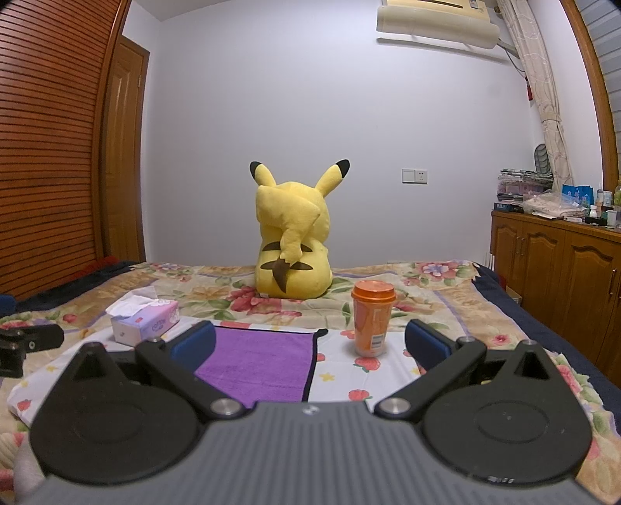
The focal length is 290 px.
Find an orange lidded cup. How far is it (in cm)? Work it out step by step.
Position in the image: (373, 317)
Opposite edges: (353, 318), (390, 318)
Span in the image = 390 - 353 = 37 px
Physical span ≈ 6.7 cm
Distance from the camera = focal length * physical span / span in the image = 290 * 6.7 / 37 = 52.5 cm
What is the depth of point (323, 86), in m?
1.681
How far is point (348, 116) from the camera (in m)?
1.712
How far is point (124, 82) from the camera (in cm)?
149.1
